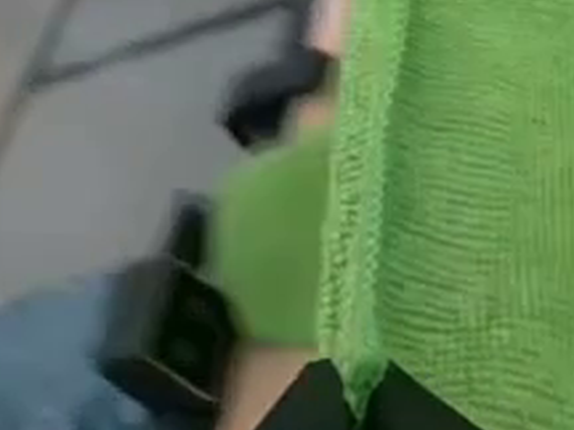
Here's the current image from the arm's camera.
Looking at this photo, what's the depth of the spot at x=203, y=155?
Roughly 186.2 cm.
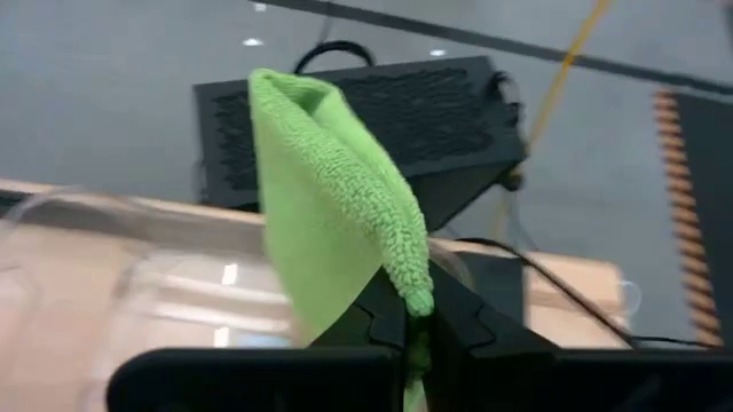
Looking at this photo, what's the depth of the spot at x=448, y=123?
Roughly 70.4 cm.
